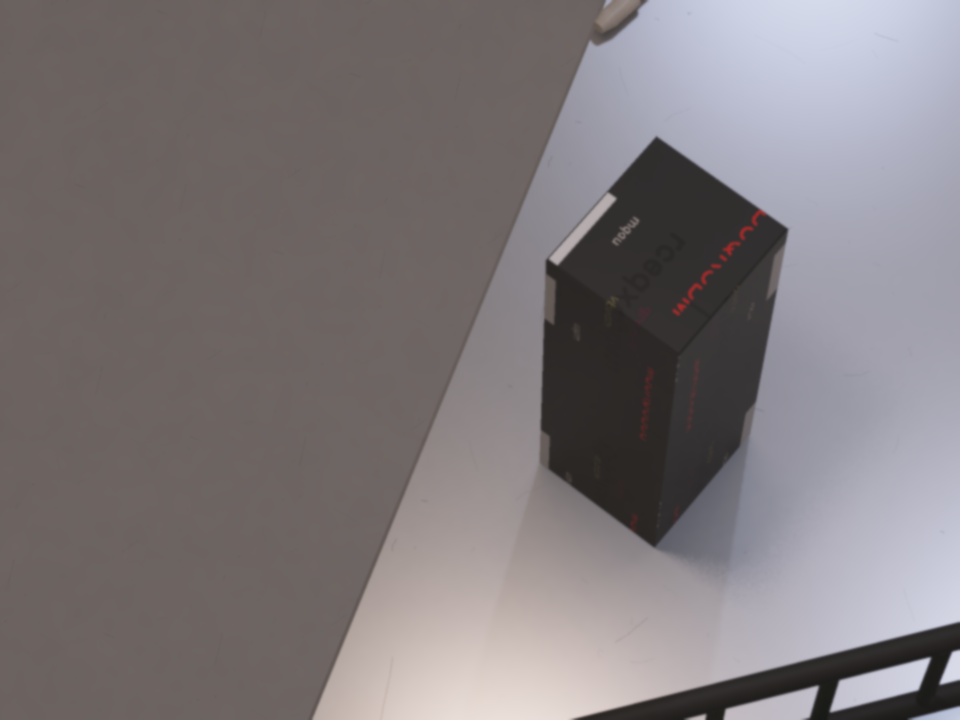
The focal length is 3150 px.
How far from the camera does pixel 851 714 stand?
131.4 centimetres

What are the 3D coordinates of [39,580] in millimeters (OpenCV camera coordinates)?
(-309, 155, 2211)

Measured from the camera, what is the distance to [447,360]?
2.278 m

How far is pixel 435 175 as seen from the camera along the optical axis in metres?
2.340

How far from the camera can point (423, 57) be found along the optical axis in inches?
93.72

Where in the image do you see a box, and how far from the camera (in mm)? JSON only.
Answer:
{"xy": [656, 338], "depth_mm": 1177}

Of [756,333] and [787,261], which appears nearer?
[756,333]

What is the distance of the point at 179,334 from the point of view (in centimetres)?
228.8

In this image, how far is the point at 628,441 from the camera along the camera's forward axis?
1.280 meters

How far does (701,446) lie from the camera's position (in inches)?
51.53

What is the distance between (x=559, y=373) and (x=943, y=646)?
18.8 centimetres

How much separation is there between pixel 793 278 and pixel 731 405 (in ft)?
0.400

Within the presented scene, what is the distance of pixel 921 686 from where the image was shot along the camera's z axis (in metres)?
1.299

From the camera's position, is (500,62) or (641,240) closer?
(641,240)

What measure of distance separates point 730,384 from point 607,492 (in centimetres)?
9.2

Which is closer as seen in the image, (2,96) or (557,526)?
(557,526)

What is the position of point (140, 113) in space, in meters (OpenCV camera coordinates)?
(-0.254, -0.185, 2.362)
